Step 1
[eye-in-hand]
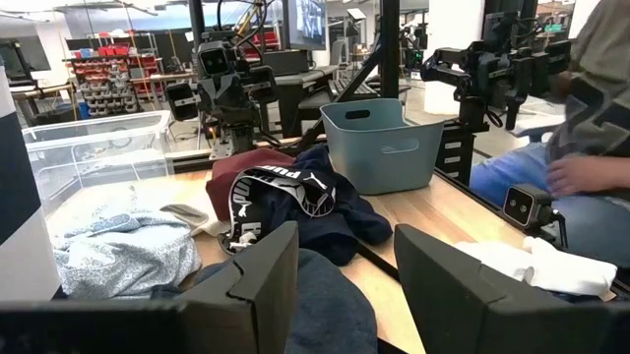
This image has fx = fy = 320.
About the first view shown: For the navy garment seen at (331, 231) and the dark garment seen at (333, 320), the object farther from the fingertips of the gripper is the navy garment.
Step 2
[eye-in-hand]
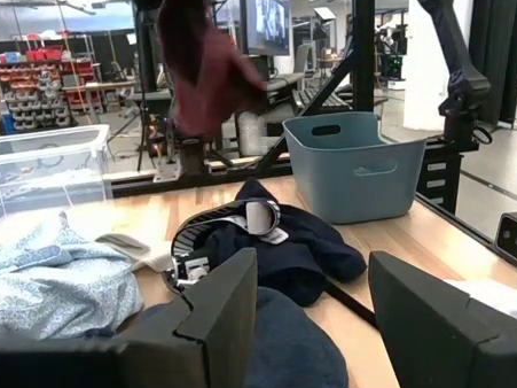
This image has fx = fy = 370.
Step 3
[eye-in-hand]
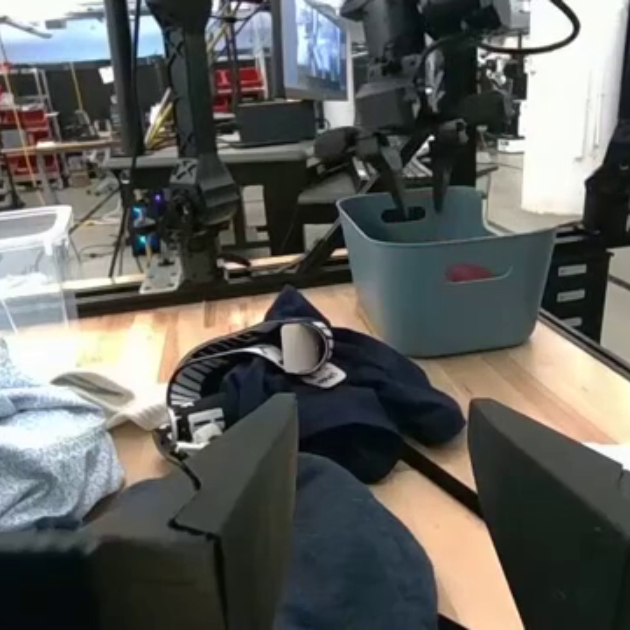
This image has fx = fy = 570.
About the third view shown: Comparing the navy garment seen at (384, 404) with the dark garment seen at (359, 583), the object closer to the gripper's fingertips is the dark garment.
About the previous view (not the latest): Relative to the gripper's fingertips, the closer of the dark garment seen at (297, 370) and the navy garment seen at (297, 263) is the dark garment.
